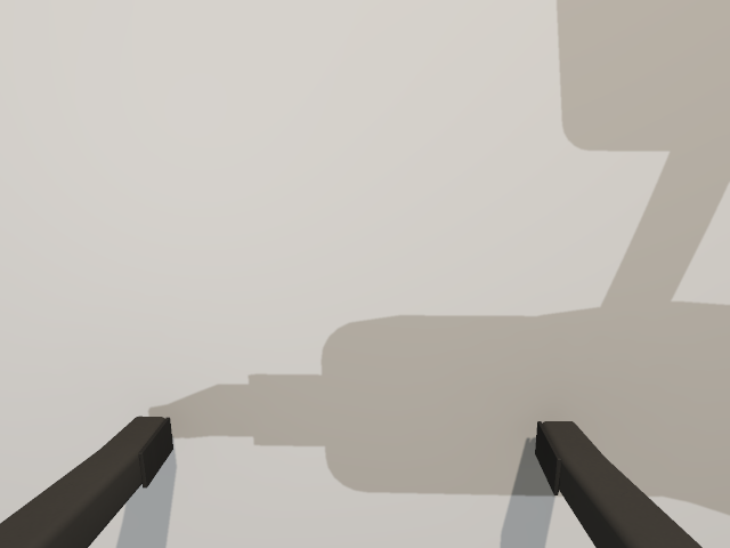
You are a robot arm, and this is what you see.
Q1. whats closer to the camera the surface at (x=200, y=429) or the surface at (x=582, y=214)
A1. Checking the surface at (x=200, y=429) against the surface at (x=582, y=214), the one with less depth is the surface at (x=582, y=214).

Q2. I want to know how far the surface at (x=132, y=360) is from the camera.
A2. Along the camera's viewing axis, the surface at (x=132, y=360) is 153 mm out.

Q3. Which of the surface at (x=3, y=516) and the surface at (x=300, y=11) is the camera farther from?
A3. Of the surface at (x=3, y=516) and the surface at (x=300, y=11), the one with the larger depth is the surface at (x=3, y=516).

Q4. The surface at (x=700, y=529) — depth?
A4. Along the camera's viewing axis, the surface at (x=700, y=529) is 160 mm out.

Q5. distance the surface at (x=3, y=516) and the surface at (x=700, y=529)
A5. The surface at (x=3, y=516) and the surface at (x=700, y=529) sit about 216 mm from each other.

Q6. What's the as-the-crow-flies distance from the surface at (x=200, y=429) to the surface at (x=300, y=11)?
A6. The 3D distance between the surface at (x=200, y=429) and the surface at (x=300, y=11) comes to 118 mm.

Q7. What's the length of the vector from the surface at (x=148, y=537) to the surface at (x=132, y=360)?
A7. The surface at (x=148, y=537) and the surface at (x=132, y=360) are 61 mm apart.

